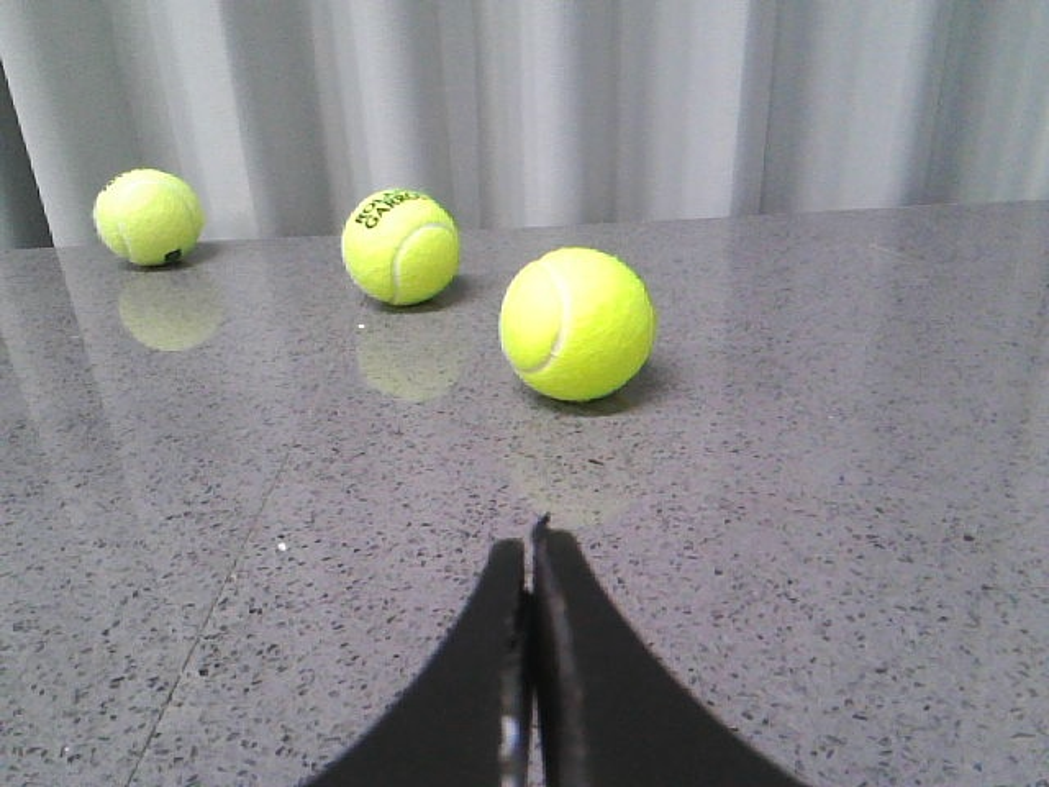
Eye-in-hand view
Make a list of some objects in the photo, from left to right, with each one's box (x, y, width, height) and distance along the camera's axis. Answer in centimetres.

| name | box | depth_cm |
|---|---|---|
| yellow tennis ball | [93, 169, 112, 97] | 54.6 |
| yellow tennis ball | [341, 189, 118, 116] | 45.5 |
| yellow tennis ball | [498, 248, 159, 154] | 32.5 |

